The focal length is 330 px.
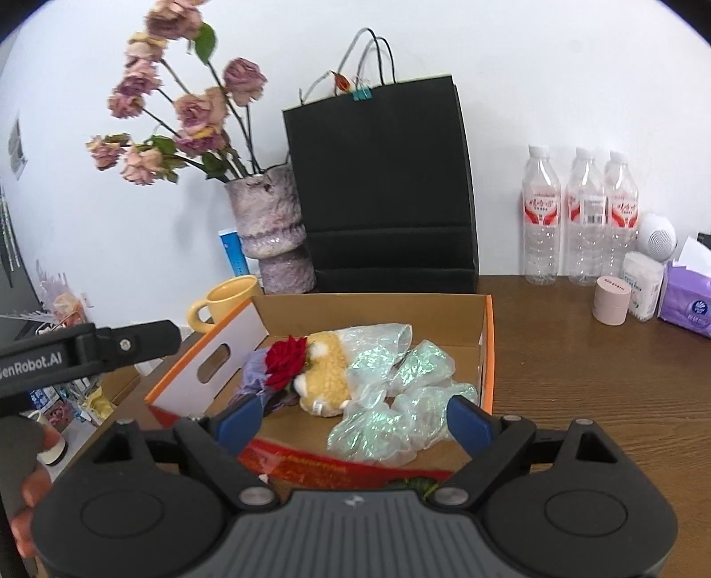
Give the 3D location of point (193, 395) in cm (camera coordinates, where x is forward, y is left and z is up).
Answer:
(35.7, 19.6, -9.0)

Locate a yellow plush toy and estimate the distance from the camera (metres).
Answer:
(324, 378), 0.315 metres

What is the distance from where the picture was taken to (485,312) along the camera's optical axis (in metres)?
0.353

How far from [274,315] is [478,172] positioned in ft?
1.294

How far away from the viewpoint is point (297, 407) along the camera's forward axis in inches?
13.88

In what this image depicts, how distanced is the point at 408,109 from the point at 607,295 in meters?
0.355

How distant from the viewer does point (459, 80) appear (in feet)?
1.301

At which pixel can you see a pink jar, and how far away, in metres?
(611, 300), 0.344 metres

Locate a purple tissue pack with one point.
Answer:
[690, 302]

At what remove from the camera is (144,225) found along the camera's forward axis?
80.3 cm

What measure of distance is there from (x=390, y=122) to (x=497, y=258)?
0.304m

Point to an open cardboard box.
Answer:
(487,355)

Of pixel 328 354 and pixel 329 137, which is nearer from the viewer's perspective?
pixel 328 354

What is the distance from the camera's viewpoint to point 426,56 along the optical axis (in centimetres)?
38.9

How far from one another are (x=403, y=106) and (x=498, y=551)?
0.436m

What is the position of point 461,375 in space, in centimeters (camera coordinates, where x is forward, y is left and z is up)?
(35.0, -11.7, -6.1)

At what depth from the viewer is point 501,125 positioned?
0.415m

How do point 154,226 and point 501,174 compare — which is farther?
point 154,226

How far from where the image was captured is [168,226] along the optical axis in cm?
77.0

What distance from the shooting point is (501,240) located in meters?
0.521

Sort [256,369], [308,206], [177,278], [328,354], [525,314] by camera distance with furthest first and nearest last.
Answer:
[177,278]
[308,206]
[525,314]
[256,369]
[328,354]
